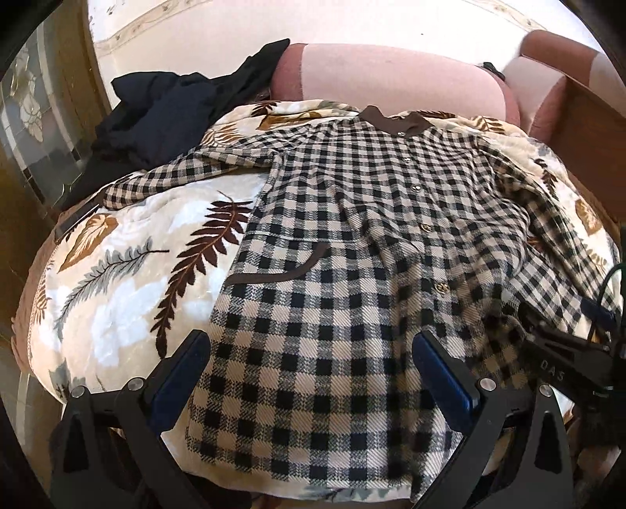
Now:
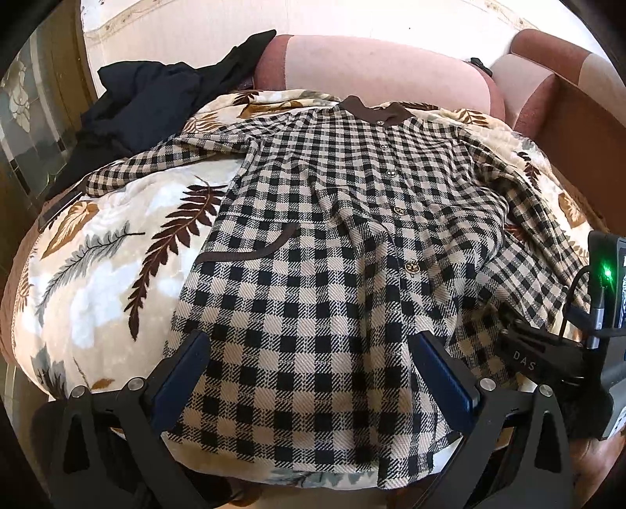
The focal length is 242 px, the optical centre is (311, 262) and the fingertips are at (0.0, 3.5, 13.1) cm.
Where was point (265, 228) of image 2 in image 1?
[295, 247]
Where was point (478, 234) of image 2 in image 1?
[504, 252]
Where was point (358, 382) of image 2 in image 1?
[393, 402]
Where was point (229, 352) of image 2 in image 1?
[265, 376]
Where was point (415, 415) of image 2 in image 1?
[447, 433]
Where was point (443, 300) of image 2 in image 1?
[472, 320]
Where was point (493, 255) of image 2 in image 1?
[517, 271]
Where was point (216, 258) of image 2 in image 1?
[247, 280]
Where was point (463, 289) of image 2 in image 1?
[491, 309]
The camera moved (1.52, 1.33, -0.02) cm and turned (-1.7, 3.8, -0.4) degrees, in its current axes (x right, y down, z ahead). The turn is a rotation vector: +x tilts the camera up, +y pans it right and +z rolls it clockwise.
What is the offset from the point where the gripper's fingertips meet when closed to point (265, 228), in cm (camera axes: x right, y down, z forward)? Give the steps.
Same point in image 1: (295, 247)
Lens distortion: small
Corrected for the turn = (295, 247) rotated by (1.7, -3.8, 0.4) degrees = (279, 239)
Shift in x = 279 - 265 = 14 px
Pixels from centre = 279 - 311 = -32 px
Depth = (focal length * move right - pixels from centre * move ahead) / shift = (242 * 1.52 - (-32) * (-0.02)) / 14 = (367.84 - 0.64) / 14 = 367.2 / 14 = 26.2 cm
Right of the camera = (x - centre x) * depth / focal length = (265 - 311) * 26.2 / 242 = -5.0 cm
Down from the camera = (y - centre y) * depth / focal length = (228 - 262) * 26.2 / 242 = -3.7 cm
Offset = (right, down, depth) - fingertips = (-5.0, -3.7, 26.2) - (0.0, 3.5, 13.1) = (-5.0, -7.2, 13.1) cm
Between the fingers? no
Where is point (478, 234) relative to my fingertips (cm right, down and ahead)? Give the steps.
Same point in image 1: (504, 252)
Lens distortion: too large to triangulate
Depth: about 19.8 cm
Right of the camera: about 16.6 cm
Down from the camera: about -2.8 cm
Offset = (right, down, depth) - fingertips = (16.6, -2.8, 19.8) - (0.0, 3.5, 13.1) = (16.6, -6.3, 6.7) cm
Between the fingers? no
